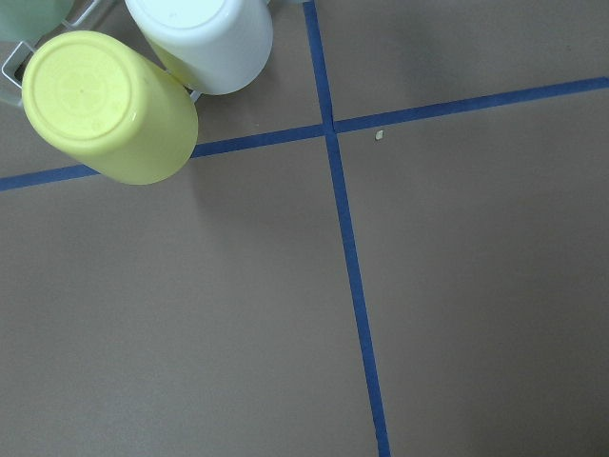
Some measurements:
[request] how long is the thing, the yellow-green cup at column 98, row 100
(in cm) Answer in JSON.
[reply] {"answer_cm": 9.6}
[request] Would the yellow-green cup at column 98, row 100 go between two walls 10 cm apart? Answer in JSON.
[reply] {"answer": true}
